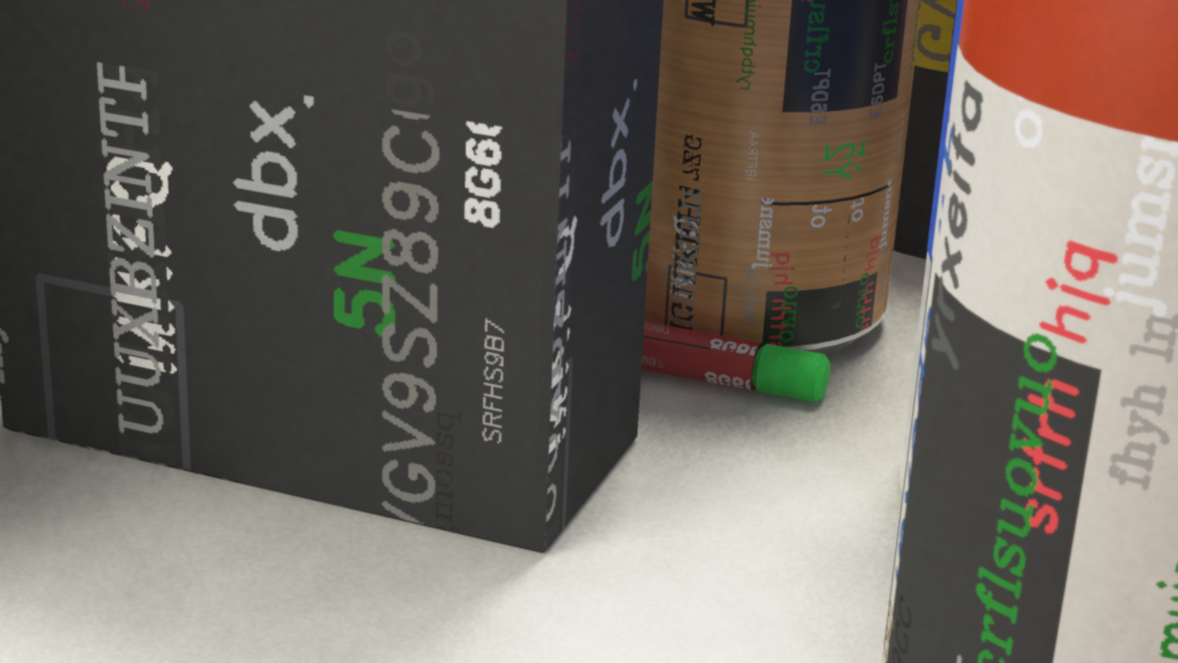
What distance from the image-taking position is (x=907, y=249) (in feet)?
1.327

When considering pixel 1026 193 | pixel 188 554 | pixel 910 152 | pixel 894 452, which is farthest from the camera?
pixel 910 152

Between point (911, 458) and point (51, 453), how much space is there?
15.0 centimetres

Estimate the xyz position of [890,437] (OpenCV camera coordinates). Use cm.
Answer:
(5.1, 1.8, 32.7)

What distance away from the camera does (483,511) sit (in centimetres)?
28.8

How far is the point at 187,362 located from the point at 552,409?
0.060 meters

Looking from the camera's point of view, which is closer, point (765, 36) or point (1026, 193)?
point (1026, 193)

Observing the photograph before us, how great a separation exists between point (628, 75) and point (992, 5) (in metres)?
0.096

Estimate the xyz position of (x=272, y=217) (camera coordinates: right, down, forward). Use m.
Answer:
(-0.046, -0.016, 0.282)

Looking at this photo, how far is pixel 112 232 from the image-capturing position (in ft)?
0.960

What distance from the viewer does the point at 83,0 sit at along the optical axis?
0.279 metres

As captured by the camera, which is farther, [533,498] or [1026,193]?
[533,498]

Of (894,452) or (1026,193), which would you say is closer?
(1026,193)

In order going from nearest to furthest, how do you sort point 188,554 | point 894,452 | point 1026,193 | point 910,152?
point 1026,193 → point 188,554 → point 894,452 → point 910,152

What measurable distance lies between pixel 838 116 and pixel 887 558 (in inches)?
3.21

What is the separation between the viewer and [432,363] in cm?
28.1

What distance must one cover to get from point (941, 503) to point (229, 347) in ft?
0.407

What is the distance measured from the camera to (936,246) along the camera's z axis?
0.695 feet

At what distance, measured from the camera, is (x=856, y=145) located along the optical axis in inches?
13.23

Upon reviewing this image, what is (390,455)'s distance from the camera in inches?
11.41

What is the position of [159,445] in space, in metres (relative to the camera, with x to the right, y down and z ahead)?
(-0.067, 0.018, 0.305)

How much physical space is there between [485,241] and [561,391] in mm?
25

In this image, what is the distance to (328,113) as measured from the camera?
0.272 m
